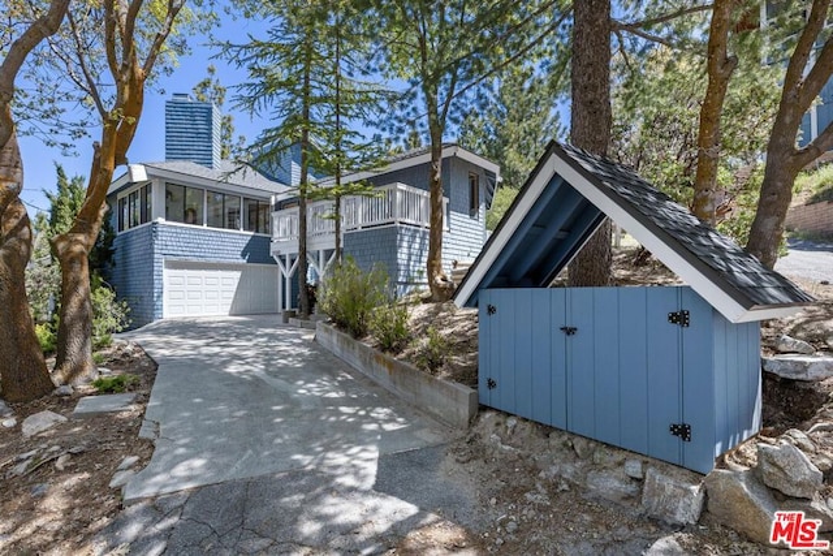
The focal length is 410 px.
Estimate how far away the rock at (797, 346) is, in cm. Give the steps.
Opposite edges: (775, 346), (814, 348)
Real size ~ 38.7 cm
Apparent size = sqrt((814 - 775)**2 + (348 - 346)**2) = 39 px
Distance = focal length * real size / apparent size = 410 * 38.7 / 39 = 406.8 cm
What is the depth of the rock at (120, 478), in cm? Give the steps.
Opposite edges: (111, 488), (132, 469)
Real size ~ 24.5 cm
Apparent size = sqrt((132 - 111)**2 + (488 - 469)**2) = 28 px
Distance = focal length * real size / apparent size = 410 * 24.5 / 28 = 358.8 cm
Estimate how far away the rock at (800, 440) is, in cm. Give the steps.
Opposite edges: (785, 430), (816, 451)
Real size ~ 26.0 cm
Apparent size = sqrt((816 - 785)**2 + (451 - 430)**2) = 37 px
Distance = focal length * real size / apparent size = 410 * 26.0 / 37 = 288.1 cm
